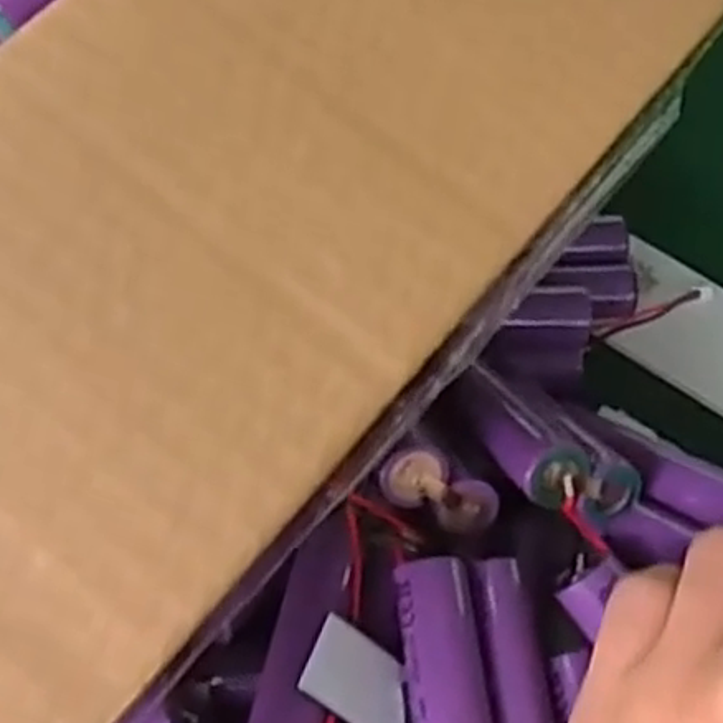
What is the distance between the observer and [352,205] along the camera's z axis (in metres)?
0.194

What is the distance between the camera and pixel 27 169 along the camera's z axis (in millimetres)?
188

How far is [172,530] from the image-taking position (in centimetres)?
16.8

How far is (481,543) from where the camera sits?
29.3 cm

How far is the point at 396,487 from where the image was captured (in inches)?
10.64

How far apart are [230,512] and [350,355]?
0.035 m

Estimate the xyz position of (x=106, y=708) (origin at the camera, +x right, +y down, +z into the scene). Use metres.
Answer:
(-0.039, 0.053, 0.159)

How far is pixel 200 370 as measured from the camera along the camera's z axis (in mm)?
178

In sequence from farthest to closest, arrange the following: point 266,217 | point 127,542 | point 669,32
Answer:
point 669,32
point 266,217
point 127,542

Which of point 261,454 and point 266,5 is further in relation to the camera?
point 266,5

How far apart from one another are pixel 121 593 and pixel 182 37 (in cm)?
10.6

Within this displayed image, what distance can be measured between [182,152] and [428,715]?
14.0 cm

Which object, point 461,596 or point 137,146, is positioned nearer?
point 137,146

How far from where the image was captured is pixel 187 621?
16.5 centimetres

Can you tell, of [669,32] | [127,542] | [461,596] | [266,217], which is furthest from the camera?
[461,596]

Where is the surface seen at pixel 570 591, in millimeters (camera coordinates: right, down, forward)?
(51, 56, 263)

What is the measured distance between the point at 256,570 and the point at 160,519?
0.017m

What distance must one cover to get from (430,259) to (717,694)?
107mm

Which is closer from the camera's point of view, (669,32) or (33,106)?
(33,106)

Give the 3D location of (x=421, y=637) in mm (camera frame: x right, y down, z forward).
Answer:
(14, 66, 254)

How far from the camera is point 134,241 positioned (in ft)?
0.610

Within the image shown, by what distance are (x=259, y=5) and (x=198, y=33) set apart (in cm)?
1.4

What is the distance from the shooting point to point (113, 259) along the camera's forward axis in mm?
184
